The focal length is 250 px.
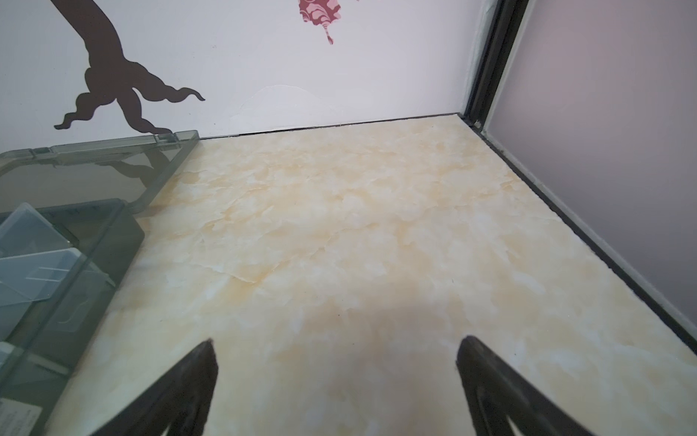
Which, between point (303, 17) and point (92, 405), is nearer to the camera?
point (92, 405)

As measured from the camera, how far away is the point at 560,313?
207 millimetres

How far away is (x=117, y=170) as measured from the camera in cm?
34.1

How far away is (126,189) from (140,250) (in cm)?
11.2

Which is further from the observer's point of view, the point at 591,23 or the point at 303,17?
the point at 303,17

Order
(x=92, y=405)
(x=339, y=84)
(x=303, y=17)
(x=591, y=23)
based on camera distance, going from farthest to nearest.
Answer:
(x=339, y=84) → (x=303, y=17) → (x=591, y=23) → (x=92, y=405)

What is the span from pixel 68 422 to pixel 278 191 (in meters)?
0.24

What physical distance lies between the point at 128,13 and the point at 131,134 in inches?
7.06

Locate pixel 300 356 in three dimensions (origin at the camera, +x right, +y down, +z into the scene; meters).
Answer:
(-0.036, 0.095, 0.187)

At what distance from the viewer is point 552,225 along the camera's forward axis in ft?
0.88

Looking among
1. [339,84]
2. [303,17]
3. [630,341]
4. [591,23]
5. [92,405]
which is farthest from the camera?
[339,84]

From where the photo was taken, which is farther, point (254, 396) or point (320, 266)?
point (320, 266)

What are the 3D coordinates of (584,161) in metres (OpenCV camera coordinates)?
(0.277, -0.063, 0.306)

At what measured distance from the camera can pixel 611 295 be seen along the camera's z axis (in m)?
0.22

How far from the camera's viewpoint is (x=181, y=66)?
1.226 ft

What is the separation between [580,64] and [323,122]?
350 millimetres

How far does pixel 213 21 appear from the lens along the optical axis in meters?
0.35

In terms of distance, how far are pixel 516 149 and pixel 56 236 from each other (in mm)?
578

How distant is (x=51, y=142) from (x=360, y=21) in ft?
1.84

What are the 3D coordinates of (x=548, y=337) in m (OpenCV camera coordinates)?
(0.147, 0.082, 0.195)

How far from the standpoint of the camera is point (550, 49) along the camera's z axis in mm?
333

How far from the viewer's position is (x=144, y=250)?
25.3cm

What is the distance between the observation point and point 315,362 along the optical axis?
7.28 inches
